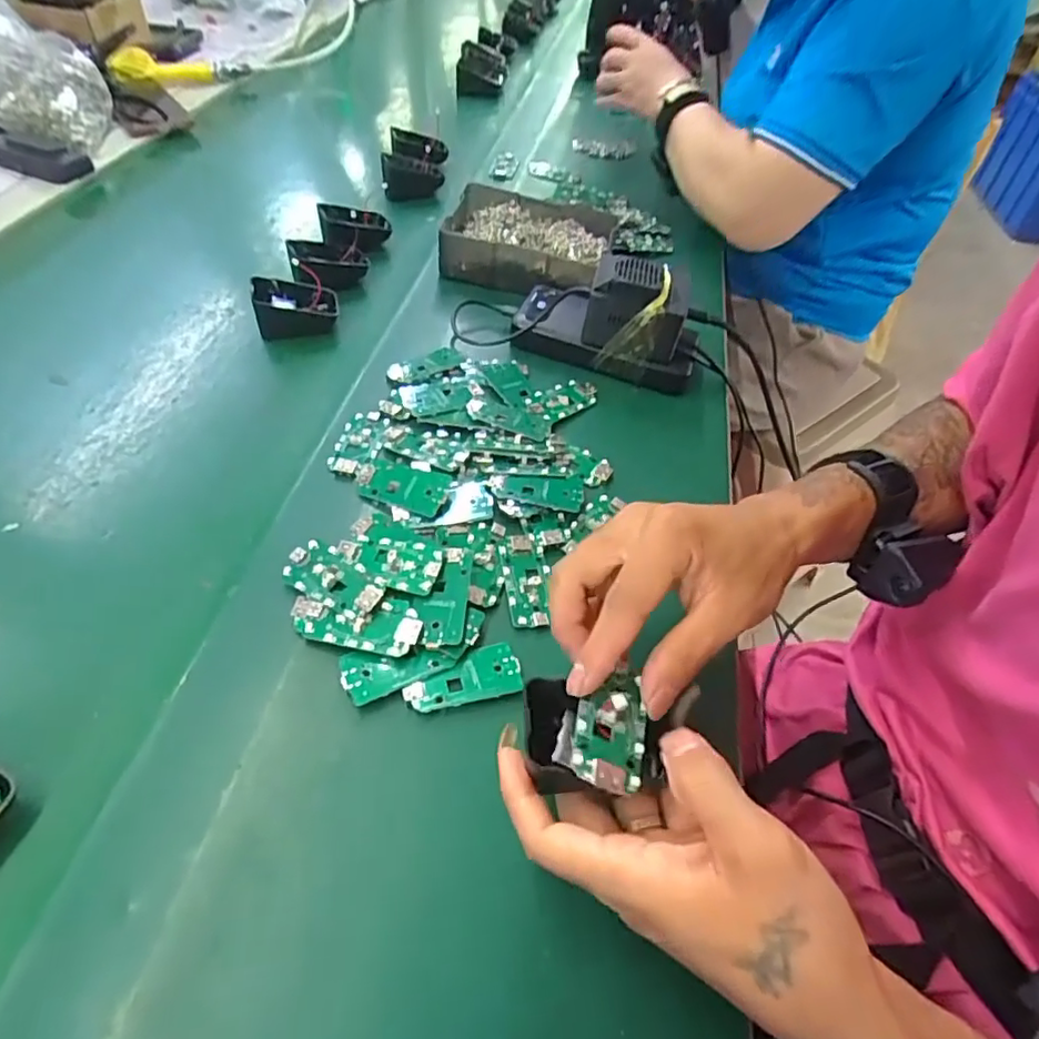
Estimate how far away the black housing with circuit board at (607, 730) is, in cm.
27.7
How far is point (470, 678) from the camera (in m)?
0.349
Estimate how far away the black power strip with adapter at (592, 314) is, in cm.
53.3
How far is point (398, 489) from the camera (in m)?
0.425
